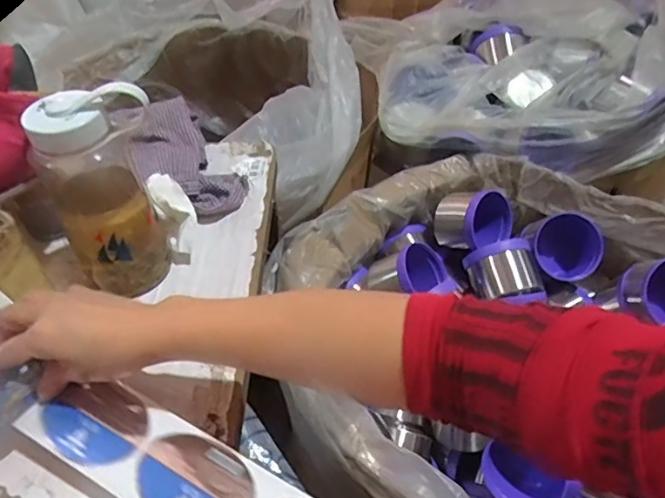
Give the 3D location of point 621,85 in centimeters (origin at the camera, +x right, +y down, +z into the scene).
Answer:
(49.1, -27.7, 94.1)

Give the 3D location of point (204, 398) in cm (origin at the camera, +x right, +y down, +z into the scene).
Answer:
(-11.5, 13.5, 50.0)

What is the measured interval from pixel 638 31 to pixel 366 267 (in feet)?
2.494

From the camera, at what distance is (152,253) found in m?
0.570

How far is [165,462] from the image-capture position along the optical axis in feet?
1.394

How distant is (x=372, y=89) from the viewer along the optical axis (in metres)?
1.092

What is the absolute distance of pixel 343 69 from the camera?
1.019 m

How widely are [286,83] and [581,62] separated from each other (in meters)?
0.634

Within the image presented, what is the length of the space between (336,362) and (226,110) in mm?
1107

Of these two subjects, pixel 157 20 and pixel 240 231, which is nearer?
pixel 240 231

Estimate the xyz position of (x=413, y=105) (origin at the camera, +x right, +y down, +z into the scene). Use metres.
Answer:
(0.146, -0.260, 1.007)

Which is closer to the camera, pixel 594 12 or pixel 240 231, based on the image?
pixel 240 231

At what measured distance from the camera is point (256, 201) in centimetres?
68.2

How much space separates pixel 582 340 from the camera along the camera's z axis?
0.926 ft

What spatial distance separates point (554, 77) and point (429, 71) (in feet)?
0.741

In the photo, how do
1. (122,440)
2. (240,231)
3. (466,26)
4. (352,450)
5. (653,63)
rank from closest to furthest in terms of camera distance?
1. (122,440)
2. (352,450)
3. (240,231)
4. (653,63)
5. (466,26)

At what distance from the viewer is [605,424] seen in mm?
249

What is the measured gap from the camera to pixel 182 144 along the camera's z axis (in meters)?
0.691

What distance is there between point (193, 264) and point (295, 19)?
2.549ft

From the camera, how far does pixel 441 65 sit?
1064 mm

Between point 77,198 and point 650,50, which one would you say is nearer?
point 77,198

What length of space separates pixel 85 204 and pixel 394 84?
0.677 meters

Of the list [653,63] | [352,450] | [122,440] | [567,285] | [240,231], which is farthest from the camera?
[653,63]
